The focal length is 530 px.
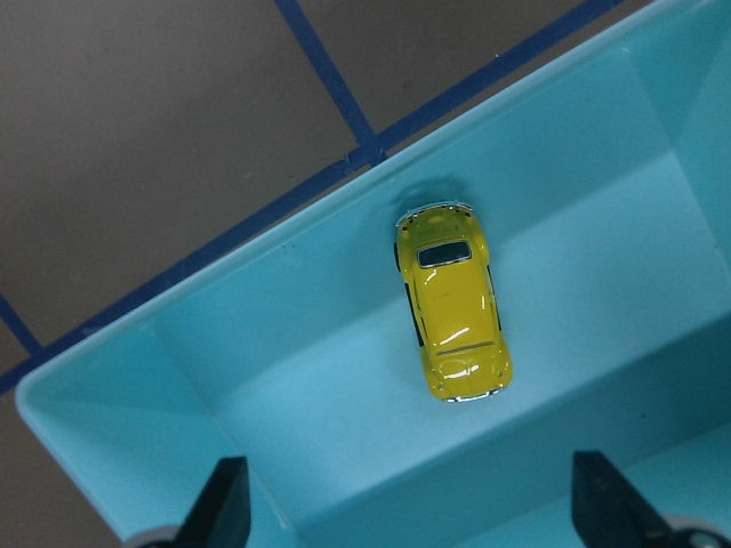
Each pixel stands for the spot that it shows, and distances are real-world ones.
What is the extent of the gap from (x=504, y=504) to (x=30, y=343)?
30.8 cm

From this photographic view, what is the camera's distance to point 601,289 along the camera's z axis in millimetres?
289

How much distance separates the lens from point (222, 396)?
320 mm

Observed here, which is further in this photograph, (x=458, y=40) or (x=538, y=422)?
(x=538, y=422)

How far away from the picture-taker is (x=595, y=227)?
0.925 feet

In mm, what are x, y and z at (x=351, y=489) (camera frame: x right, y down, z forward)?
(-10, 134, 330)

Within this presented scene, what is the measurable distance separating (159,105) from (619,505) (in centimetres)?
27.9

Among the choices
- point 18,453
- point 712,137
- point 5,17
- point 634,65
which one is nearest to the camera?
point 712,137

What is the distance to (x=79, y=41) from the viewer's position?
0.283 m

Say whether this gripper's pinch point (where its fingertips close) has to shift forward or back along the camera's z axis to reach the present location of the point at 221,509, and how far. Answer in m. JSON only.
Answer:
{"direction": "back", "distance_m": 0.041}

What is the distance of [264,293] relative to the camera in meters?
0.302

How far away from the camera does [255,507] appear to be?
1.050 feet

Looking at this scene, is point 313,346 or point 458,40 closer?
point 458,40

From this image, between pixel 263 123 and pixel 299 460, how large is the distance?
0.201 metres

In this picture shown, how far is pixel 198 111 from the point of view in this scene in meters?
0.287

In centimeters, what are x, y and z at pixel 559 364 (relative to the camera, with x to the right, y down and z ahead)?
(10.8, 5.1, 30.1)

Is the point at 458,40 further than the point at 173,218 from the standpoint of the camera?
No

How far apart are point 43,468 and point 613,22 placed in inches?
16.94

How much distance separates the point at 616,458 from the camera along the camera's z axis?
310 mm

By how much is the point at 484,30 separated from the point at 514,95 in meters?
0.107

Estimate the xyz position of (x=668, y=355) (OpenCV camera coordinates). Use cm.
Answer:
(16.7, 4.5, 29.4)

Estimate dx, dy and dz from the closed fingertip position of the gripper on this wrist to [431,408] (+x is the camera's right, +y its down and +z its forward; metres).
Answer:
(0.026, 0.021, 0.153)

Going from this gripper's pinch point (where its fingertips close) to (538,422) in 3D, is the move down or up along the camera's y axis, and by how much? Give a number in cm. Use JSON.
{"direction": "down", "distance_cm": 2.9}

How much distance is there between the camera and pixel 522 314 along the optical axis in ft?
0.972

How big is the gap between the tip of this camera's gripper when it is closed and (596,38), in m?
0.148

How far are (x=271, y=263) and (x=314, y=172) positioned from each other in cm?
5.6

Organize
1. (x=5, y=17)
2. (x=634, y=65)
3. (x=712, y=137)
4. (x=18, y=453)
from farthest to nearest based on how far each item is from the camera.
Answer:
(x=18, y=453) > (x=5, y=17) > (x=634, y=65) > (x=712, y=137)
